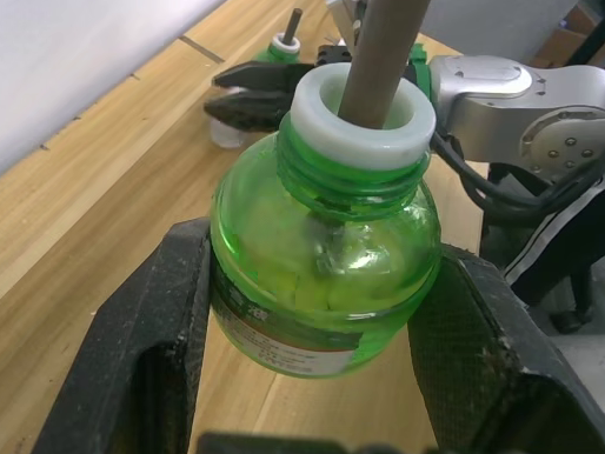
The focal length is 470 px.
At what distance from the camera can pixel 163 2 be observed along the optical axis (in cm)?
38.8

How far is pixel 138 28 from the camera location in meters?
0.37

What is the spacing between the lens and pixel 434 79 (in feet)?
0.95

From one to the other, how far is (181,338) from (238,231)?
0.072ft

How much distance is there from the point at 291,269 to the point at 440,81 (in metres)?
0.25

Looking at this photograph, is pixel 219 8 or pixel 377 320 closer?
pixel 377 320

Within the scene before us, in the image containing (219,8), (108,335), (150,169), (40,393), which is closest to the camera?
(108,335)

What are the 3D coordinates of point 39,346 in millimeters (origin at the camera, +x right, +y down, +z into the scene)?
(-134, 61, 228)

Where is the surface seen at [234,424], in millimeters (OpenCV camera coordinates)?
(-34, 99, 233)

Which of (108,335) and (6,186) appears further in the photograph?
(6,186)

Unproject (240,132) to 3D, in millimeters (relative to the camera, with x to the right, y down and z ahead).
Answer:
(-45, -68, 332)

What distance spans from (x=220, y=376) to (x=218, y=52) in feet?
0.97

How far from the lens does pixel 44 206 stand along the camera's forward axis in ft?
0.90

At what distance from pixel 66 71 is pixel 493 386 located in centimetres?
33.1

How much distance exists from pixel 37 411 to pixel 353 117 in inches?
8.67

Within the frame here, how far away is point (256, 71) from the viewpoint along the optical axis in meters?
0.32

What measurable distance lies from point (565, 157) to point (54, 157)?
321mm

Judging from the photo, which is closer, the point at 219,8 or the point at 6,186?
the point at 6,186

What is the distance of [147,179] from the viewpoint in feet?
1.01

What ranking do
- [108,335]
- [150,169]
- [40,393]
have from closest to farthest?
[108,335]
[40,393]
[150,169]

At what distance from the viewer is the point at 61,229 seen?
0.27 m

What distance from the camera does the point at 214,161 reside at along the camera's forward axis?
1.098 ft

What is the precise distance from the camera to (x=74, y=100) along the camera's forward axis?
0.33 meters
